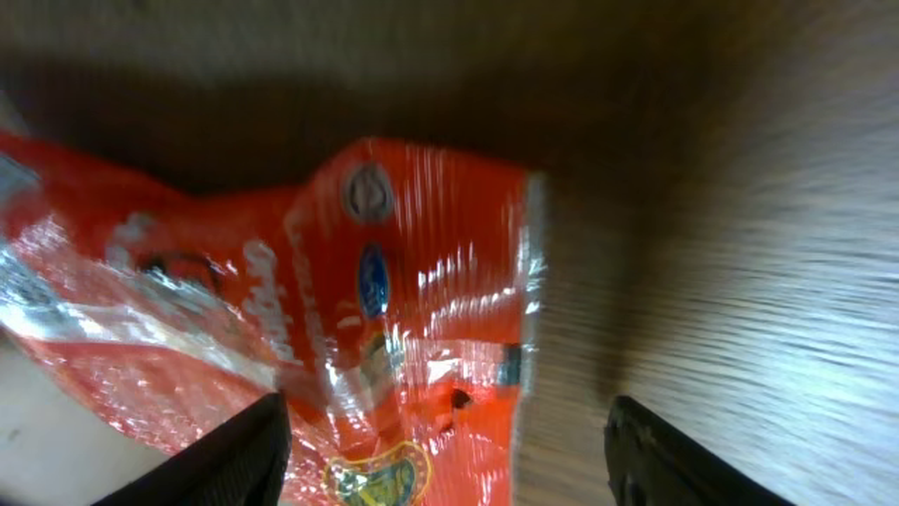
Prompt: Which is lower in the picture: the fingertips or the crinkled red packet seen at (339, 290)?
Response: the fingertips

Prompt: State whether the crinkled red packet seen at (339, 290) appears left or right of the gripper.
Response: left

